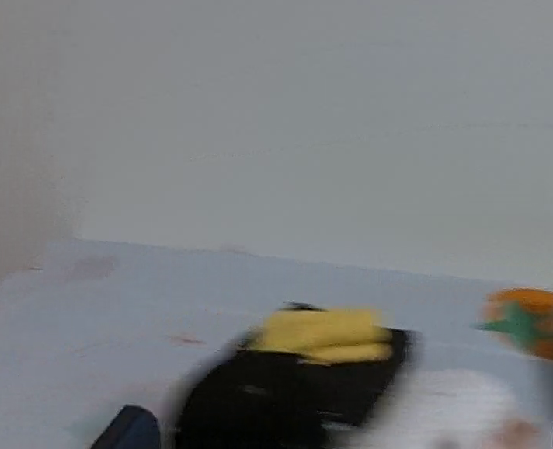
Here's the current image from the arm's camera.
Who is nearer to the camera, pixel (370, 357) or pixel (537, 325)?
The nearer one is pixel (370, 357).
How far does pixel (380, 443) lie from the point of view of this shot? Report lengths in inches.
About 6.6in from the camera.
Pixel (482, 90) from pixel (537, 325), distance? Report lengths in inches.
roughly 7.1in
